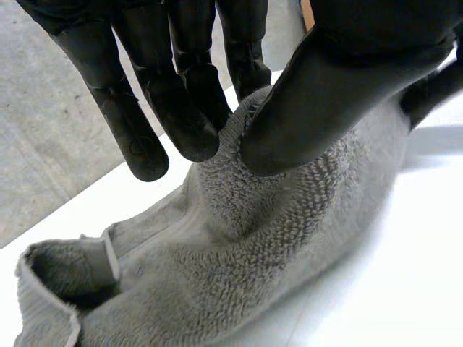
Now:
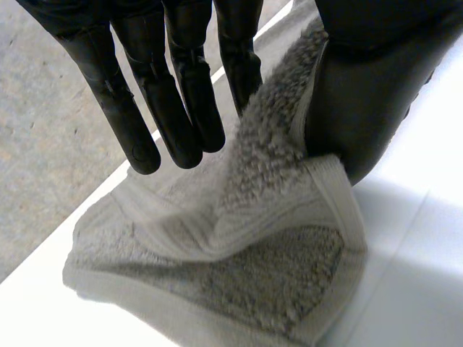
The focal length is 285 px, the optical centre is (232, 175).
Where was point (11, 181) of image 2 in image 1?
out of view
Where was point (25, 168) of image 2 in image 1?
out of view
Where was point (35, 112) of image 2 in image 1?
out of view
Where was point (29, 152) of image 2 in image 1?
out of view
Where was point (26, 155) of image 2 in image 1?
out of view
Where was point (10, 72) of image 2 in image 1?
out of view
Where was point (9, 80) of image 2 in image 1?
out of view
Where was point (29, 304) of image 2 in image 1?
out of view
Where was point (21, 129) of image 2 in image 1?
out of view
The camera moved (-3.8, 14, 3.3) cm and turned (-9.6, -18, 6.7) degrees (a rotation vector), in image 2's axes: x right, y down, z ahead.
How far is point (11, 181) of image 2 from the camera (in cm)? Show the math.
Match in image 1: out of view, so can't triangulate
Depth by eye: about 47.3 cm
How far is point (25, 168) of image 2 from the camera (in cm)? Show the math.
Match in image 1: out of view, so can't triangulate
Depth by eye: about 48.1 cm
